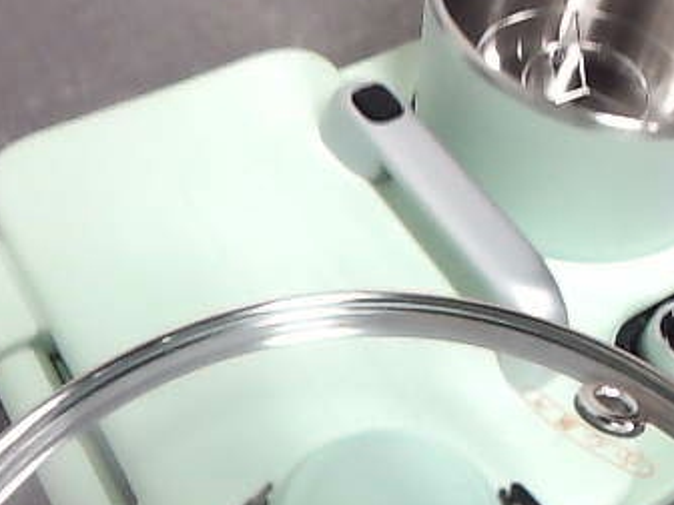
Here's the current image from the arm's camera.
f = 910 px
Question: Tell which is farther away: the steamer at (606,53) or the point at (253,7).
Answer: The point at (253,7).

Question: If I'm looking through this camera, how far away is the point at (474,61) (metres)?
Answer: 0.355 metres.

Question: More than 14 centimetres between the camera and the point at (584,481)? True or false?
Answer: True.

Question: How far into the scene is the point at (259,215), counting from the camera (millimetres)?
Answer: 373 millimetres.

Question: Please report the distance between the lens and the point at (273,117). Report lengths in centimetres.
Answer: 40.7 centimetres.

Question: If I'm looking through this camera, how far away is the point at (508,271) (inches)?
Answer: 12.3 inches.

